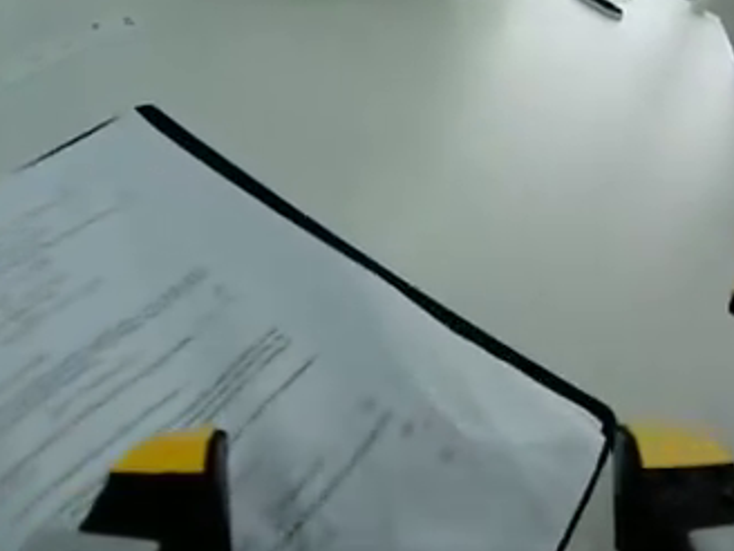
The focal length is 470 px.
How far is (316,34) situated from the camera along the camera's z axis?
374 mm

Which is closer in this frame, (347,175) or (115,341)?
(115,341)

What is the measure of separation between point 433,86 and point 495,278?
18.8 centimetres

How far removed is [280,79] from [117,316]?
0.22 metres

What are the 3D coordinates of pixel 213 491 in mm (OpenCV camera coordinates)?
(-32, 44, 86)

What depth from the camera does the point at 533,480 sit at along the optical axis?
0.14m

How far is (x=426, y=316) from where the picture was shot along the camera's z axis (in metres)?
0.18

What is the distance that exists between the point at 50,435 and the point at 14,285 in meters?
0.07

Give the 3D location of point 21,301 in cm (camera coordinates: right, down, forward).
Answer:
(-14.8, 1.6, 16.2)

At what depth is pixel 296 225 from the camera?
0.22 meters

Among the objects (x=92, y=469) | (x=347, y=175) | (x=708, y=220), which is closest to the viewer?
(x=92, y=469)

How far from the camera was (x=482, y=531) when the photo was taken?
130 mm

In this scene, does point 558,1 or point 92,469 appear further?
point 558,1

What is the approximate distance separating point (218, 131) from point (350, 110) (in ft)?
0.29

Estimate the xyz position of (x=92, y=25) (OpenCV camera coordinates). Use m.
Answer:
(-0.274, -0.226, 0.353)

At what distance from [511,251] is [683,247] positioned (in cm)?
12.9

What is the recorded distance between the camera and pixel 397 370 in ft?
0.55

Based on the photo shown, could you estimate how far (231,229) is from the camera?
0.21 meters

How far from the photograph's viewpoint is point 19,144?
0.773 feet

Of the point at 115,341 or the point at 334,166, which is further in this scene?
the point at 334,166

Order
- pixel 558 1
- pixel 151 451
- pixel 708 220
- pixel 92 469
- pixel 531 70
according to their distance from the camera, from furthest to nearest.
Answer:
pixel 558 1 > pixel 531 70 > pixel 708 220 > pixel 92 469 > pixel 151 451

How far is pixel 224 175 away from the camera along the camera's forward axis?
0.781 feet

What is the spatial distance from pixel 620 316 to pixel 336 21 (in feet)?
1.19
